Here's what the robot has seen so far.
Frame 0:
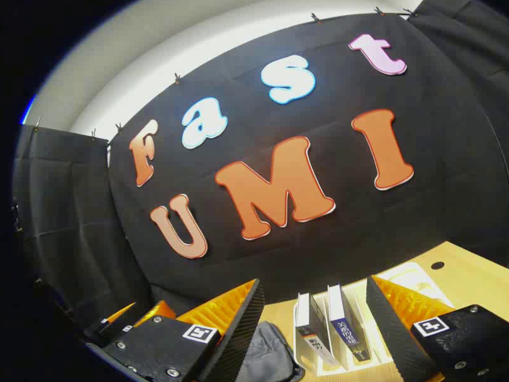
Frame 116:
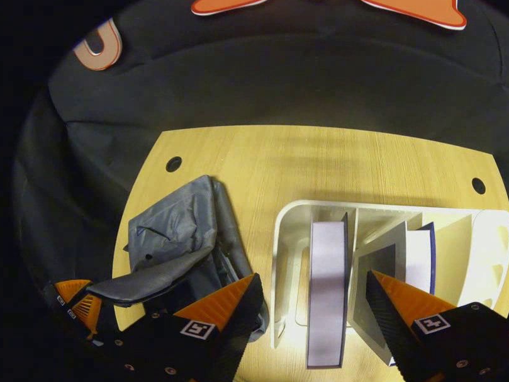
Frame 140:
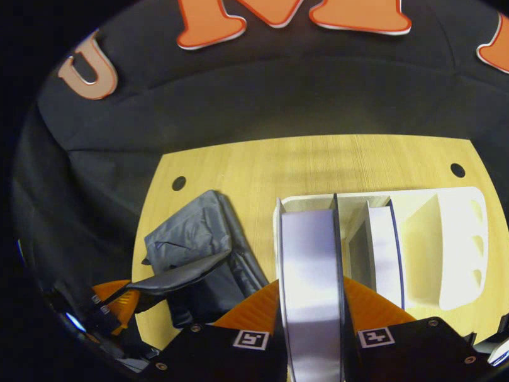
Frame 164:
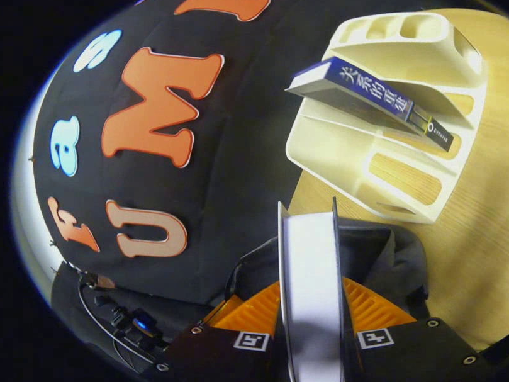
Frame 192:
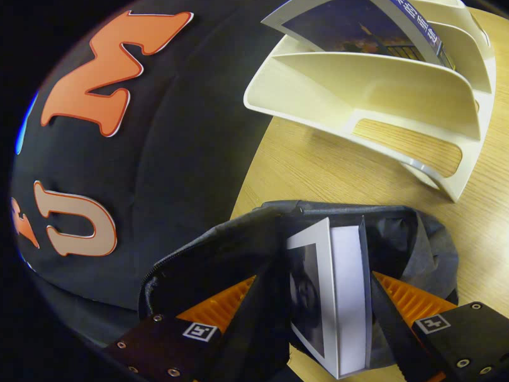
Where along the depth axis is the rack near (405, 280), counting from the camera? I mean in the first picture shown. Around 0.360 m
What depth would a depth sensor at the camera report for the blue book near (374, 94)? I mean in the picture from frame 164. Around 0.164 m
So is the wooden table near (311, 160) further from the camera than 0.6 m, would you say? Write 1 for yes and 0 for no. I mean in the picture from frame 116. 0
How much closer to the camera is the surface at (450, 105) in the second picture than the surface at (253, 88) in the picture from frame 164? 0.258 m
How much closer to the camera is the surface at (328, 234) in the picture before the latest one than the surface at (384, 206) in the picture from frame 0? 0.521 m
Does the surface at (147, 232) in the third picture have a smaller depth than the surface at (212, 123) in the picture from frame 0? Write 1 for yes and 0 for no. 1
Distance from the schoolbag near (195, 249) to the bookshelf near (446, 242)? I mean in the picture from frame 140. Around 0.490 m
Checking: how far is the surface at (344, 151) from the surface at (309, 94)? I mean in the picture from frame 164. Around 0.165 m
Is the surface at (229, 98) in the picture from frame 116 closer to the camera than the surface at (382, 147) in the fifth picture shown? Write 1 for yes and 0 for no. 0
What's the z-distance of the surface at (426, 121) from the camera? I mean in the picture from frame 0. Around 0.526 m
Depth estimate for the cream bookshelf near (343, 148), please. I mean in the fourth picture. Around 0.368 m
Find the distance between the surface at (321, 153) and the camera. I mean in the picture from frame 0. Around 0.669 m
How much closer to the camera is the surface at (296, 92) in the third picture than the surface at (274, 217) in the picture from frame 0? 0.338 m
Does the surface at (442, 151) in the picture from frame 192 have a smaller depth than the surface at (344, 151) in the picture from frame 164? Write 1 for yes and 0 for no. 1
